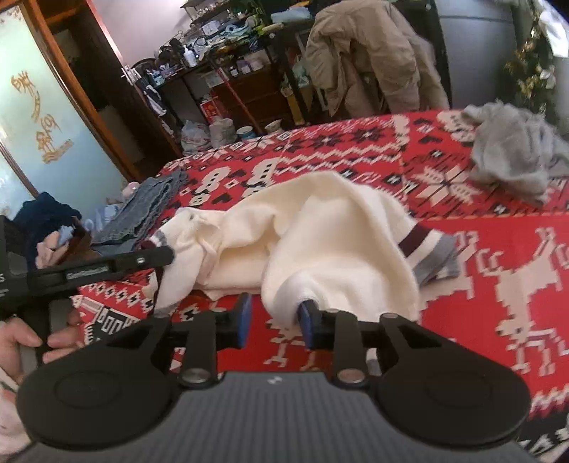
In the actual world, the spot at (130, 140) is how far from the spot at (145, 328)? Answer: 312.0 cm
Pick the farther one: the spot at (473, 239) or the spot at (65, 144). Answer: the spot at (65, 144)
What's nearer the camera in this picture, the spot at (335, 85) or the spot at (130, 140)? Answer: the spot at (335, 85)
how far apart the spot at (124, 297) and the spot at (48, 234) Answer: 114.0 cm
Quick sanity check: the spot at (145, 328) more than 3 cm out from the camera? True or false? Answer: true
